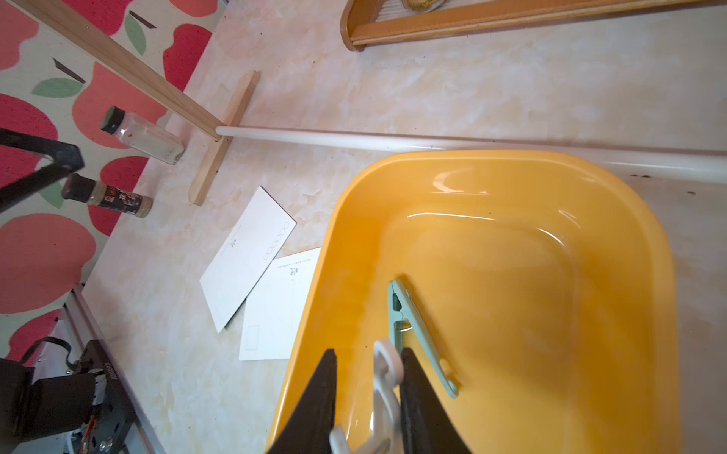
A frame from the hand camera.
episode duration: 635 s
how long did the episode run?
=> 635 s
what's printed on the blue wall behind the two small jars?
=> The wall isn't blue, it's a pale background with big red and pink fruit shapes.
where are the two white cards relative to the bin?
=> They're lying on the counter to the left of the bin.
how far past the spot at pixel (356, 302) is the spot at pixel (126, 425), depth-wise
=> 11.9 cm
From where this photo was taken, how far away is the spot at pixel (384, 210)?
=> 20.1 cm
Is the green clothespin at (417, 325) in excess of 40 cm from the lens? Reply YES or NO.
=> NO
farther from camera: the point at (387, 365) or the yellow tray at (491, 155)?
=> the yellow tray
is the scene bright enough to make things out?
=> yes, it's well lit
